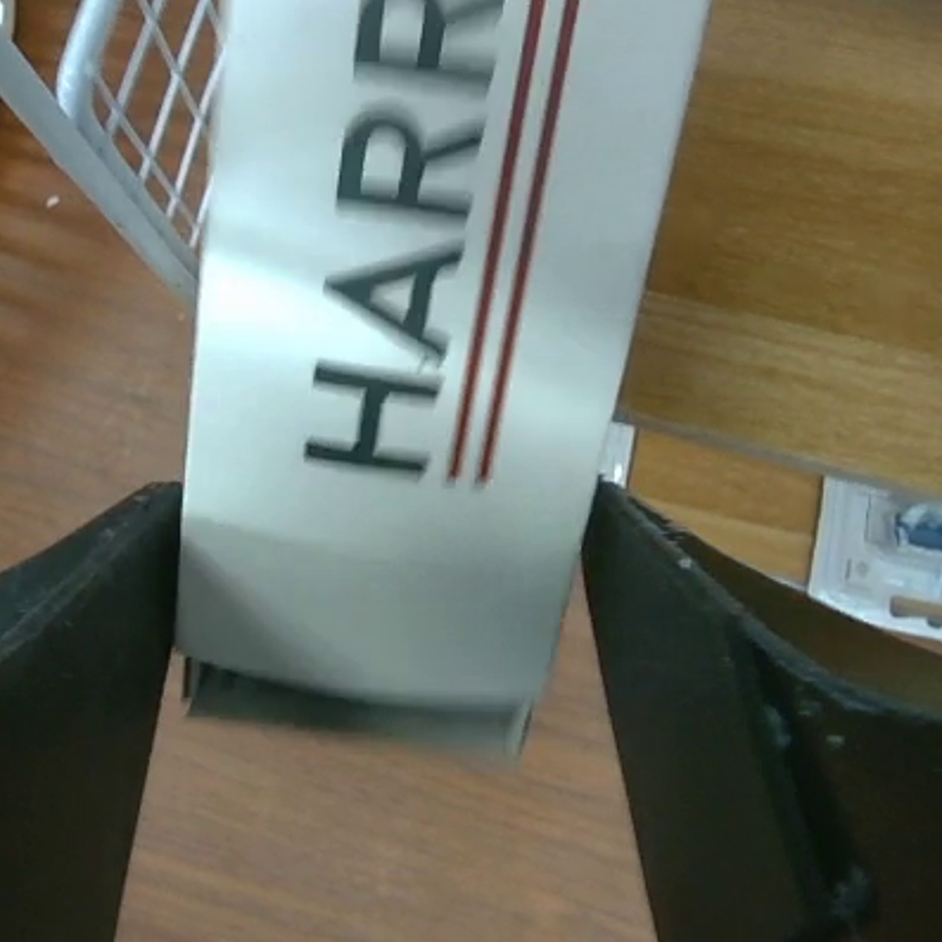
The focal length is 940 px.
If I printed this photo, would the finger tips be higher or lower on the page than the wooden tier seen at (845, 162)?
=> lower
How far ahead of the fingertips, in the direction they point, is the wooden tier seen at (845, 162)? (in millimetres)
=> 54 mm
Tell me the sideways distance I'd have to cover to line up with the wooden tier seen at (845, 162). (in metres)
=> 0.082 m to the right
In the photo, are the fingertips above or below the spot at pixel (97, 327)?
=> below
